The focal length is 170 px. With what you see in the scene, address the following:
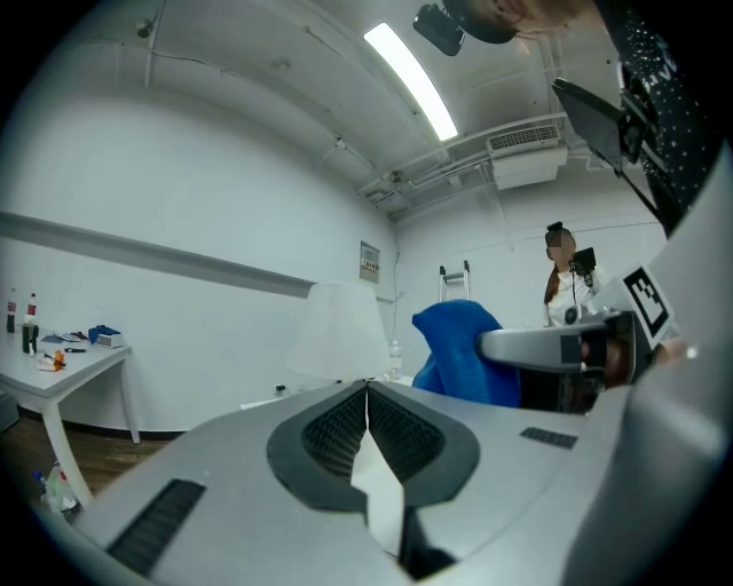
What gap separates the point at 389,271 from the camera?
2.852 metres

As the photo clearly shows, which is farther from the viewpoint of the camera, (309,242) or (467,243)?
(467,243)

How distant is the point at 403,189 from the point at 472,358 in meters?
2.973

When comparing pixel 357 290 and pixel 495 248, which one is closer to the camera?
pixel 357 290

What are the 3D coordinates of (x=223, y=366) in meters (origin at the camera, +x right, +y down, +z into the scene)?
(-1.176, 0.601, 1.139)

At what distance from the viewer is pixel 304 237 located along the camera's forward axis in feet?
5.643

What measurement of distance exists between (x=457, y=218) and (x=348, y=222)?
66.06 inches

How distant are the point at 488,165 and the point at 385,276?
7.664 ft

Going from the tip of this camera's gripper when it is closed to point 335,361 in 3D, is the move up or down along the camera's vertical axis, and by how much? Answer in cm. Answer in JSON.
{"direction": "down", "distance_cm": 5.3}

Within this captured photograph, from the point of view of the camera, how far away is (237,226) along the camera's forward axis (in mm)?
1224

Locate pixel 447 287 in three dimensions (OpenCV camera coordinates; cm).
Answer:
(118.3, -9.7, 237.6)

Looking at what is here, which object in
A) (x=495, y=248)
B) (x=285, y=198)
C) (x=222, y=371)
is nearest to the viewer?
(x=222, y=371)

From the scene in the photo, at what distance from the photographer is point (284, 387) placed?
4.903ft

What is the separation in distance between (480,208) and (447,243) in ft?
2.438

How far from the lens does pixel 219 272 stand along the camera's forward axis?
47.05 inches

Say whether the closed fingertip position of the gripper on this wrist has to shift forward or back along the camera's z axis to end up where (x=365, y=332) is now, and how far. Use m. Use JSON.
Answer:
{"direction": "forward", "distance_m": 0.193}

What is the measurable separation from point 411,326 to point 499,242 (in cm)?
177.4

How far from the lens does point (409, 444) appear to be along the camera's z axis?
3.07 inches

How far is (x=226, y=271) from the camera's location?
4.066 feet

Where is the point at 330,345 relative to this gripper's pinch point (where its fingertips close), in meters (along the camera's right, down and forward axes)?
(-0.066, 0.030, 0.164)

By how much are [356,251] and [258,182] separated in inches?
55.81

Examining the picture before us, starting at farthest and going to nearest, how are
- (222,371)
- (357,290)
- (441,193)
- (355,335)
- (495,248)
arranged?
(441,193)
(495,248)
(222,371)
(357,290)
(355,335)

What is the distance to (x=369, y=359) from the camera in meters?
0.284

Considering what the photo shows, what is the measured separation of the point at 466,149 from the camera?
178.2 cm

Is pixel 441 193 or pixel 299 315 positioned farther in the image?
pixel 441 193

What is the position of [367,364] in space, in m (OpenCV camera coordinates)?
(0.002, 0.117, 0.278)

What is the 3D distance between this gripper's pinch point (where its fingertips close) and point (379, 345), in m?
0.210
